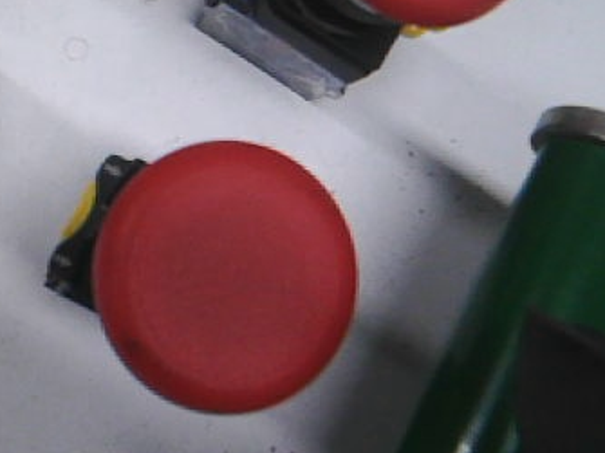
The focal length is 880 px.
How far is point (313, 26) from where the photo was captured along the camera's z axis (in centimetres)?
16.9

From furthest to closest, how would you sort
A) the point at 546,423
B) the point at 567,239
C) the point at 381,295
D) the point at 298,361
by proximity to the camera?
the point at 381,295 > the point at 567,239 > the point at 298,361 > the point at 546,423

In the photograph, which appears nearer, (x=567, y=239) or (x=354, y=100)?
(x=567, y=239)

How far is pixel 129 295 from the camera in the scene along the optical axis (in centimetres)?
11.9

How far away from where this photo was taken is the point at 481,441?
0.144m

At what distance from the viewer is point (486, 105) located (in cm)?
22.4

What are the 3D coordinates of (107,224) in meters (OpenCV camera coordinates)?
(-0.027, 0.000, 0.121)

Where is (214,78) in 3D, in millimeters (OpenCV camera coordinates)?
(-20, -34, 201)

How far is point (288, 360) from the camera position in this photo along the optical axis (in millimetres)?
126

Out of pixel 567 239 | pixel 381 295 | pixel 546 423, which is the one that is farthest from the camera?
pixel 381 295

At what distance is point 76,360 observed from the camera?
188 millimetres

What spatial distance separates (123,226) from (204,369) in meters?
0.023

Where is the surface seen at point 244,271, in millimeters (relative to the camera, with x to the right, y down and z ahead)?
(-8, 6, 124)

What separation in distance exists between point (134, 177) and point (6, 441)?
3.44 inches

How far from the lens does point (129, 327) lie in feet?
0.392

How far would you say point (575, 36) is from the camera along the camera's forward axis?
0.768ft

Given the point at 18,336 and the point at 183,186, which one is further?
the point at 18,336

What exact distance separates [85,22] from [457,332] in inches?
4.10

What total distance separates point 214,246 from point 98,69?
8.5 cm

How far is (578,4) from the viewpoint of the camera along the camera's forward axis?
0.770ft

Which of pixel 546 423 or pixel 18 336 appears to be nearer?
pixel 546 423

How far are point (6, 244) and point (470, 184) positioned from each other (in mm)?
111

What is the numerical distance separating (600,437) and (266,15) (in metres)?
0.108
